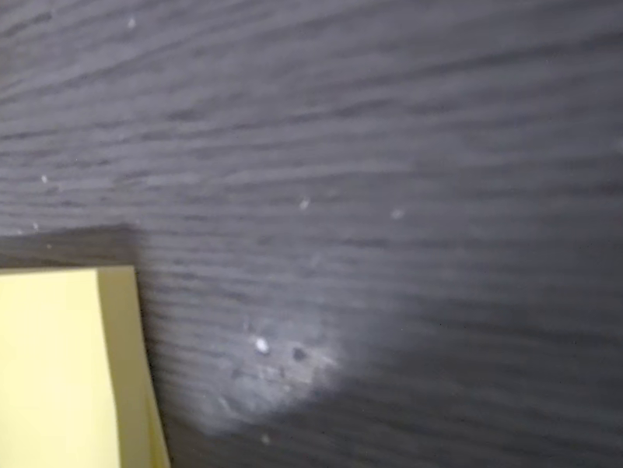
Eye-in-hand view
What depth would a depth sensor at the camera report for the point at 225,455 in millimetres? About 84 millimetres.
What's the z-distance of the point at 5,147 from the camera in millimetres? About 90 millimetres.
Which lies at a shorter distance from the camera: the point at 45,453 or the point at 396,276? The point at 396,276.
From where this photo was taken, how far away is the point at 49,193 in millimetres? About 87 millimetres.
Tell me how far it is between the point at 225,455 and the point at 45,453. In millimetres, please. About 36 millimetres.
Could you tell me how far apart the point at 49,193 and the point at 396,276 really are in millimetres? About 61 millimetres.
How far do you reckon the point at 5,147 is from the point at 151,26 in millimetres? About 42 millimetres.
